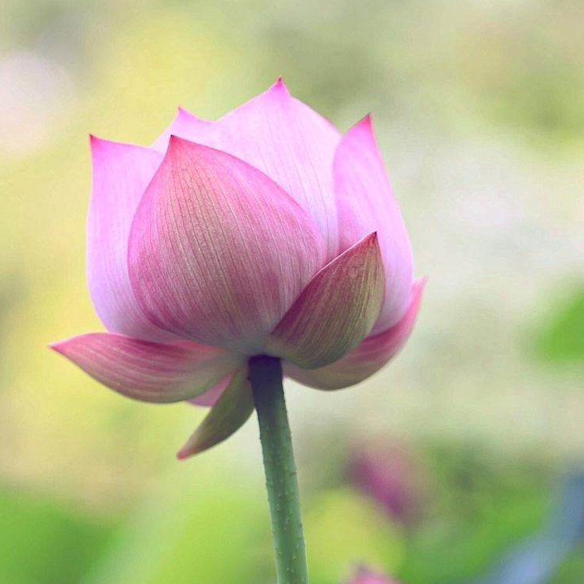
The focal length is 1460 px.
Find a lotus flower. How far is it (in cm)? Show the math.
Location: (242, 259)
Endpoints: (55, 344), (392, 198)
Size in pixels = sqrt((392 - 55)^2 + (344 - 198)^2) = 367 px
Actual size: about 13.9 cm
Distance = focal length * actual size / size in pixels = 1460 * 13.9 / 367 = 55.3 cm
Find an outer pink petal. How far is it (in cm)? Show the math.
Location: (218, 249)
Endpoints: (171, 136), (260, 348)
Size in pixels = sqrt((260 - 171)^2 + (348 - 136)^2) = 230 px
Actual size: about 8.4 cm
Distance = focal length * actual size / size in pixels = 1460 * 8.4 / 230 = 53.3 cm
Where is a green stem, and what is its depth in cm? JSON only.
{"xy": [285, 524], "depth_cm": 51.8}
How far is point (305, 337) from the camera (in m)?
0.55
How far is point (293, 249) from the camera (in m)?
0.54
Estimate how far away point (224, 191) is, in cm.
53.5
